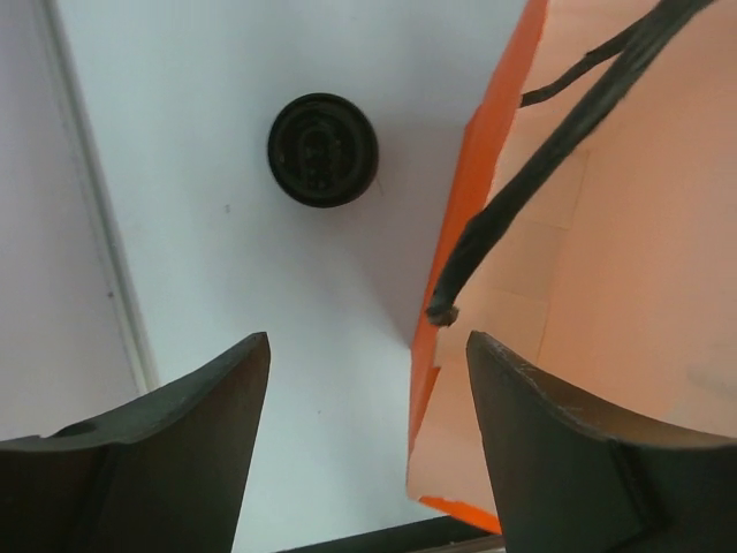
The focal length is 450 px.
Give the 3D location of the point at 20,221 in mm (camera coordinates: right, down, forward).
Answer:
(-289, -48, 365)

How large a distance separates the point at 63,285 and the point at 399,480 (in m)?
0.353

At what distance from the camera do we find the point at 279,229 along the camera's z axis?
407 millimetres

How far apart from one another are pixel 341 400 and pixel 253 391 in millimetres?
301

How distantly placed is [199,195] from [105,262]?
0.385 ft

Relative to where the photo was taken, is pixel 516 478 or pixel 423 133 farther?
pixel 423 133

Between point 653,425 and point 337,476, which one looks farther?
point 337,476

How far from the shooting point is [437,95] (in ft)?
1.296

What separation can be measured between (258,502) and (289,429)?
0.262 ft

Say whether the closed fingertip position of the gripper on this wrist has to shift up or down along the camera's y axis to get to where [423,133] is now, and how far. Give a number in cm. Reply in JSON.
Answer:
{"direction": "up", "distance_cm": 14.8}

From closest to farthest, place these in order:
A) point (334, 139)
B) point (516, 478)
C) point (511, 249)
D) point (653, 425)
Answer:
point (653, 425)
point (516, 478)
point (334, 139)
point (511, 249)

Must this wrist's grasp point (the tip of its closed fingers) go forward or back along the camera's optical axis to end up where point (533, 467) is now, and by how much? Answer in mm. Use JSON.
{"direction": "back", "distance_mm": 62}

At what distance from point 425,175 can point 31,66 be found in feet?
1.235

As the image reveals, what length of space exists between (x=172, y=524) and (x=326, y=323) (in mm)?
335

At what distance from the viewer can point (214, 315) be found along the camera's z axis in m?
0.415

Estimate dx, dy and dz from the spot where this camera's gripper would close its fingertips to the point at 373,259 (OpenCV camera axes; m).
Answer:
(0.003, -0.036, 0.257)

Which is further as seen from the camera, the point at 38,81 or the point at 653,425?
the point at 38,81

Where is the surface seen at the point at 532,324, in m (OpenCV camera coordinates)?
(0.142, 0.039, 0.399)

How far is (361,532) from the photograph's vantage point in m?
0.425

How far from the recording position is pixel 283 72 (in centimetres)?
39.7

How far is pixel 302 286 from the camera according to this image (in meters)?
0.410

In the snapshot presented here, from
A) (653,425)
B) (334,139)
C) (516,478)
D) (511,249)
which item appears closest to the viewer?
(653,425)

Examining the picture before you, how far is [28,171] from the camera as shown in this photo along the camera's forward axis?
385 mm

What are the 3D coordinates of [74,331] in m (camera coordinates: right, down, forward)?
(-0.266, 0.045, 0.397)

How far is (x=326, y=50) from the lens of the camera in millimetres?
395

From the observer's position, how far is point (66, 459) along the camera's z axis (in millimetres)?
50

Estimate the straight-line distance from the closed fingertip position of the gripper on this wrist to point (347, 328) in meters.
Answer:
0.265
